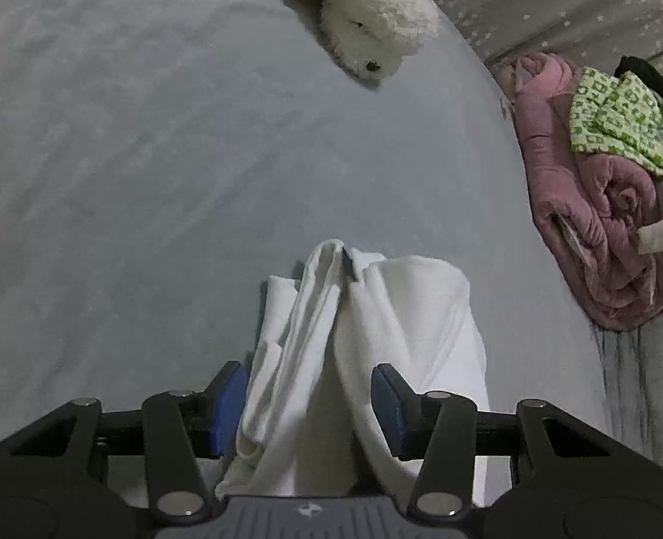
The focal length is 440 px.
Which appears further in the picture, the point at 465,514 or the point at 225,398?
the point at 225,398

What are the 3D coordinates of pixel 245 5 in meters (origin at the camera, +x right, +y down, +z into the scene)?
(-0.075, -0.242, 0.342)

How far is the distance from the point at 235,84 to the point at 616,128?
99.0cm

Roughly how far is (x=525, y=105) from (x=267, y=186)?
1248mm

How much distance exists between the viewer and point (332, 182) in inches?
13.40

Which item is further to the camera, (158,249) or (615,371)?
(615,371)

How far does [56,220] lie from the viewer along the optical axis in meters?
0.163

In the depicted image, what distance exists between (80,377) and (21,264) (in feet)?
0.171

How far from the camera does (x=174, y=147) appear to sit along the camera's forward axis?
229mm

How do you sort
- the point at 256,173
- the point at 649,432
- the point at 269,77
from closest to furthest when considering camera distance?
the point at 256,173 → the point at 269,77 → the point at 649,432

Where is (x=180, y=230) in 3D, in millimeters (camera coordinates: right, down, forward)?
(-77, -20, 214)

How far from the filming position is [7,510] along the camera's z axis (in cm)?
4.6

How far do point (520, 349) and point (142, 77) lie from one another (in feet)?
1.767

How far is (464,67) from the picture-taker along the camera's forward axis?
1014 millimetres

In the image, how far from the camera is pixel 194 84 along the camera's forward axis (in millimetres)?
258

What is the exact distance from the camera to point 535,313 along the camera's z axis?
0.662 meters

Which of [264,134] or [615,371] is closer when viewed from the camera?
[264,134]

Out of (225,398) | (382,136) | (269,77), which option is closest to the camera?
(225,398)

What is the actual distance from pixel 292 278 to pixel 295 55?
23.1cm

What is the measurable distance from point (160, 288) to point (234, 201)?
0.080 meters

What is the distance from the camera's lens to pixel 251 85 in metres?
0.306

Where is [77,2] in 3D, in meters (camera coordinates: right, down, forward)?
(-0.157, -0.168, 0.202)

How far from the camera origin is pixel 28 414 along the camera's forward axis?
128 millimetres
